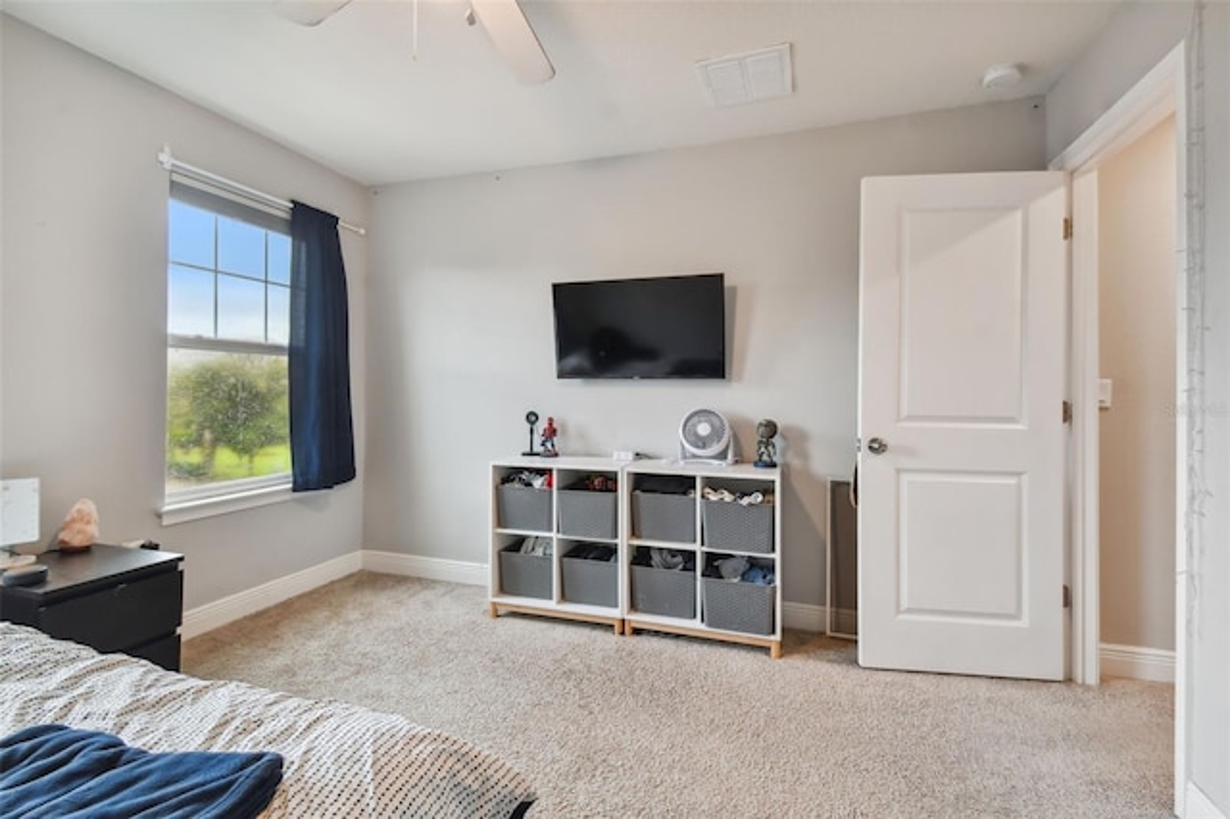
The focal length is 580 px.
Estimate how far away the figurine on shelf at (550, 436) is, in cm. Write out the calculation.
Edges: (548, 416), (550, 456)
Physical size ≈ 22.1 cm
Apparent size = √((550 - 548)² + (456 - 416)²) = 40 px
Depth = focal length · physical size / apparent size = 580 · 22.1 / 40 = 320.4 cm
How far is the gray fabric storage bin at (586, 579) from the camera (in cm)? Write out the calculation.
Edges: (560, 582), (618, 582)
Physical size ≈ 28.4 cm
Apparent size = 618 - 560 = 58 px
Depth = focal length · physical size / apparent size = 580 · 28.4 / 58 = 284.0 cm
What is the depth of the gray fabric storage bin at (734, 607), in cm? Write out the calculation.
Edges: (702, 605), (775, 605)
Physical size ≈ 32.8 cm
Apparent size = 775 - 702 = 73 px
Depth = focal length · physical size / apparent size = 580 · 32.8 / 73 = 260.6 cm
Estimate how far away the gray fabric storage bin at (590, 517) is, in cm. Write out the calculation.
Edges: (557, 514), (617, 514)
Physical size ≈ 29.7 cm
Apparent size = 617 - 557 = 60 px
Depth = focal length · physical size / apparent size = 580 · 29.7 / 60 = 287.1 cm
